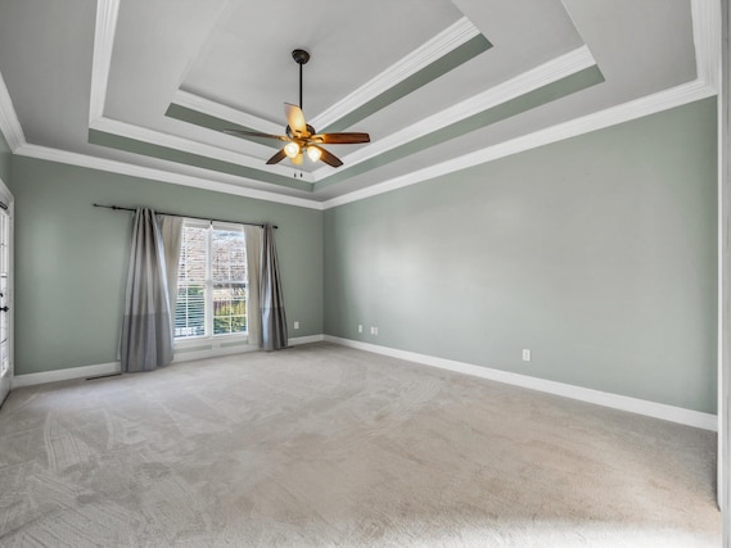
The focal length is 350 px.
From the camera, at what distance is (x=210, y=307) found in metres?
5.39

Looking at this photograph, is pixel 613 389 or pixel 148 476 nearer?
pixel 148 476

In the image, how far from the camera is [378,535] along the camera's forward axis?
5.50ft

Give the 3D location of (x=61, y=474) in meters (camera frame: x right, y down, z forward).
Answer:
(-1.87, 1.24, 2.25)

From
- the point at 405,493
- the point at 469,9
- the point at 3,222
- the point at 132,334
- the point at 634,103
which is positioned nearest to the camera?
the point at 405,493

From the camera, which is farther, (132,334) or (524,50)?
(132,334)

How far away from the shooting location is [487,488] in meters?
2.01

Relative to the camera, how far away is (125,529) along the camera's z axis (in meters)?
1.76

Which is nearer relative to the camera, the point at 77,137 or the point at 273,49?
the point at 273,49

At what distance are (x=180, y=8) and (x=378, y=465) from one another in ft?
10.7

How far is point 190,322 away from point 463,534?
15.3 feet

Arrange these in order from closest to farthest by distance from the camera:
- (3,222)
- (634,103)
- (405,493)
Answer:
(405,493) < (634,103) < (3,222)

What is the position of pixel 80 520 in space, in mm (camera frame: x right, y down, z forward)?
(-1434, 1245, 1836)

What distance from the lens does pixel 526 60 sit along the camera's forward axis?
2.86 metres

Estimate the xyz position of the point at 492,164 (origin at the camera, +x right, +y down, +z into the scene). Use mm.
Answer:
(1490, -1271, 4053)

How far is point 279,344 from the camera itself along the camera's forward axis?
583cm

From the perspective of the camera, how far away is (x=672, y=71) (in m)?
2.58

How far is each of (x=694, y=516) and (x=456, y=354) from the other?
276 cm

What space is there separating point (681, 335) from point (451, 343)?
228 centimetres

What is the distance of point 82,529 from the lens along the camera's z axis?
1.77m

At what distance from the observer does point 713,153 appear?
8.74 feet

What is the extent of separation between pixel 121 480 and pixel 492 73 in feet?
13.2

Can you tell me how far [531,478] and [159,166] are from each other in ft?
17.1
